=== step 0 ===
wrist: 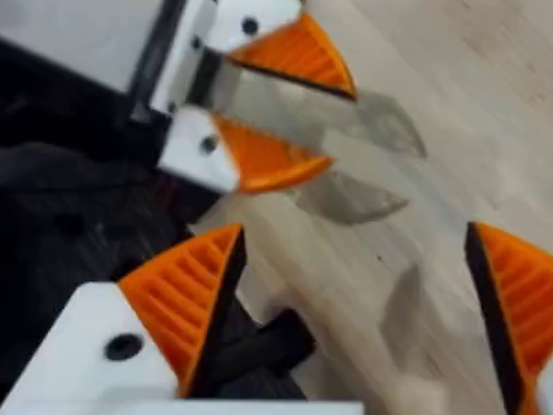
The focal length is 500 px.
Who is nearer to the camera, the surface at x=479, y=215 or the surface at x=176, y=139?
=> the surface at x=176, y=139
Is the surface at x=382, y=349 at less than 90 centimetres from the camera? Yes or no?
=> yes
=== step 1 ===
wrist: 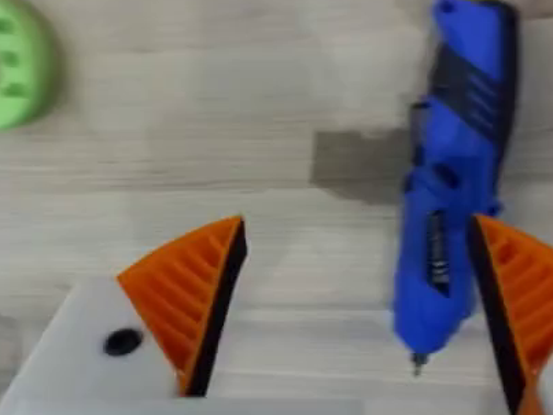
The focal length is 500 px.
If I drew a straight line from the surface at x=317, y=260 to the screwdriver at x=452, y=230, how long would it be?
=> roughly 10.4 centimetres
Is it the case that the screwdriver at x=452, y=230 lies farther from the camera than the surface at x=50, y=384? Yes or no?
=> yes
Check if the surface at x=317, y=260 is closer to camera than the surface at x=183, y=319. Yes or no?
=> no
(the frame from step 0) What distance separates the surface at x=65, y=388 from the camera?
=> roughly 12.4 centimetres
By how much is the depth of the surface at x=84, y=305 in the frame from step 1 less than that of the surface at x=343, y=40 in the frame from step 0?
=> 31.0 centimetres
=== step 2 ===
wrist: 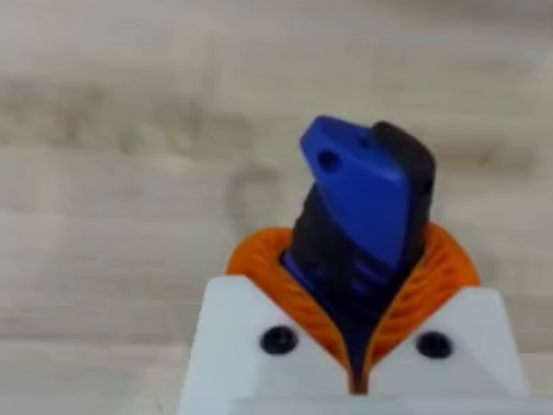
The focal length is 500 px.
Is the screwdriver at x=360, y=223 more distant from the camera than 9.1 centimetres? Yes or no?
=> yes
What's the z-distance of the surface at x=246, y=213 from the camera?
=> roughly 38.3 centimetres
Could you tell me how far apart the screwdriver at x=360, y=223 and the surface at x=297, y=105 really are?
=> roughly 24.2 centimetres
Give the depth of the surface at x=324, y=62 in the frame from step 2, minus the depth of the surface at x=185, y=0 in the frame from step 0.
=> 8.8 centimetres
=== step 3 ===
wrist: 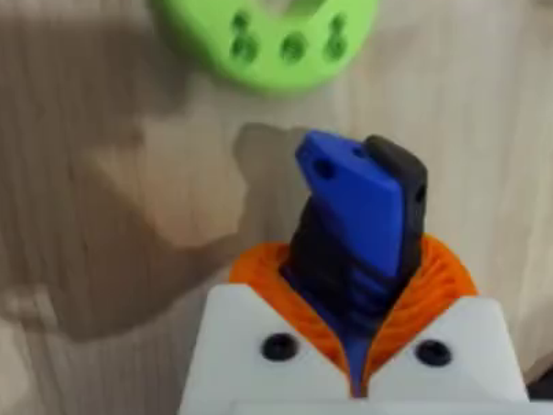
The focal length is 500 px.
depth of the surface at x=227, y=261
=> roughly 21.1 centimetres
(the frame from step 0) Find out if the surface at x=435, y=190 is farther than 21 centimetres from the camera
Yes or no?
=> yes
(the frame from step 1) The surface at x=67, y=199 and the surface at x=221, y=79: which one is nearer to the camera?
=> the surface at x=221, y=79
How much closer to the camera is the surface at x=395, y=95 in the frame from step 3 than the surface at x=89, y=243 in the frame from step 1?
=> 15.1 centimetres
